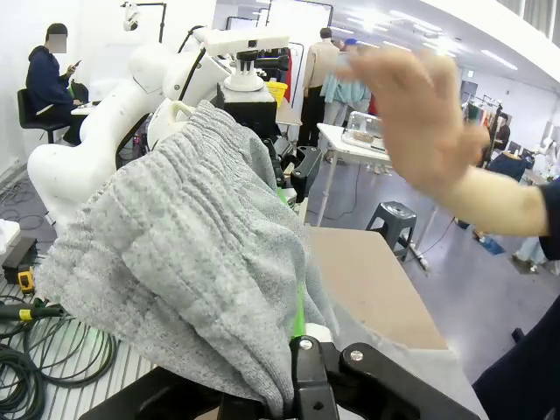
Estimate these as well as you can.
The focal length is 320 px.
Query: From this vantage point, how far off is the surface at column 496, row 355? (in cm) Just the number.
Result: 162
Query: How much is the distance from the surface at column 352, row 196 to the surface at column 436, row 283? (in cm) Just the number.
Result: 133
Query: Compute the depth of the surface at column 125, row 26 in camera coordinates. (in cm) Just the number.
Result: 185
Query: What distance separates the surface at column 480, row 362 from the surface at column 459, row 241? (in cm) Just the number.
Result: 158
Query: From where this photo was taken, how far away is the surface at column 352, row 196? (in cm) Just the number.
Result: 325
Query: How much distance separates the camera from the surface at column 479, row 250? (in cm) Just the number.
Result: 278
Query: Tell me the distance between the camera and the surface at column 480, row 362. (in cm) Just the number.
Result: 157
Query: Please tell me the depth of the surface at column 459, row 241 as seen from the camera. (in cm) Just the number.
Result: 288
